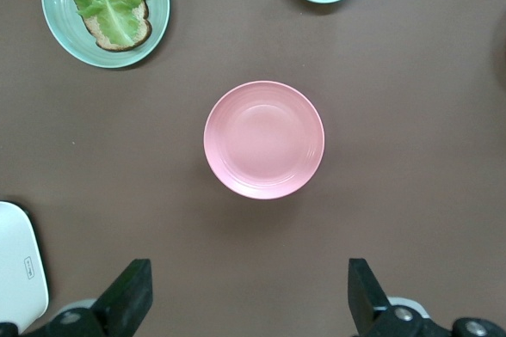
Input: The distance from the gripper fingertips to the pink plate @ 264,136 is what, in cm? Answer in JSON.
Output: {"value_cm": 41.1}
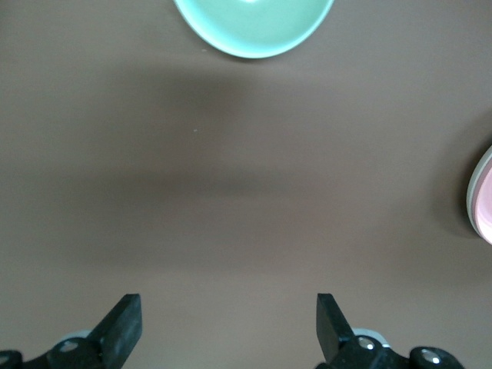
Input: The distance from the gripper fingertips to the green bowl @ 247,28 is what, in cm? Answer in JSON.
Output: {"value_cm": 23.8}
